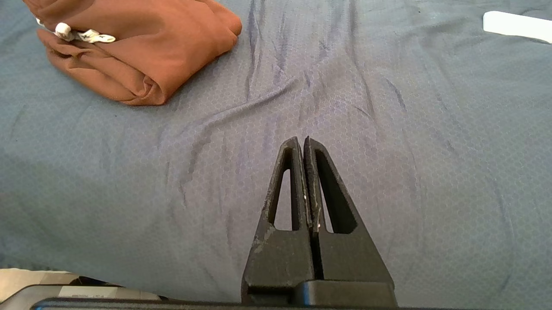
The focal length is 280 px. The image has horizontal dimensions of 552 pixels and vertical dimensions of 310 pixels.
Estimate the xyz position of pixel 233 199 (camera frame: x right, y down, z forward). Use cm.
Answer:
(-3.9, 3.9, 24.8)

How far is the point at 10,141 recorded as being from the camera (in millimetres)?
293

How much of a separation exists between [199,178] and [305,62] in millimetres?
214

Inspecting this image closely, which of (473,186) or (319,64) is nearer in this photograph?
(473,186)

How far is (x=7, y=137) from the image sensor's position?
296 mm

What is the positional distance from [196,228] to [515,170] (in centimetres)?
32.4

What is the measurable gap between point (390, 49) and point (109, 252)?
41.6 centimetres

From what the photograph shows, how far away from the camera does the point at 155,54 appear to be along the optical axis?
315mm

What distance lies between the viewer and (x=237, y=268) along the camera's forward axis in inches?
9.53

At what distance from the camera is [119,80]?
297 mm

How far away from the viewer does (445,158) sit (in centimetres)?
28.1

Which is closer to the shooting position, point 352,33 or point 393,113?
point 393,113

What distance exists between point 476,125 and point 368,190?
0.160 meters

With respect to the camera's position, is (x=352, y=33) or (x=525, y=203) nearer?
(x=525, y=203)

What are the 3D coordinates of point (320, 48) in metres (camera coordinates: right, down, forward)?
(0.061, -0.152, 0.386)

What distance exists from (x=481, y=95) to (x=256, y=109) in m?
0.270

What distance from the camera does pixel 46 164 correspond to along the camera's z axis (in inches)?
10.61

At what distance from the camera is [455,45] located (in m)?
0.387

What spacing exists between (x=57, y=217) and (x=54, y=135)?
97 mm

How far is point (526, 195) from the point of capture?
26.5 centimetres

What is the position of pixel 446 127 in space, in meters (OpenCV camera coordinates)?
(0.185, -0.031, 0.297)
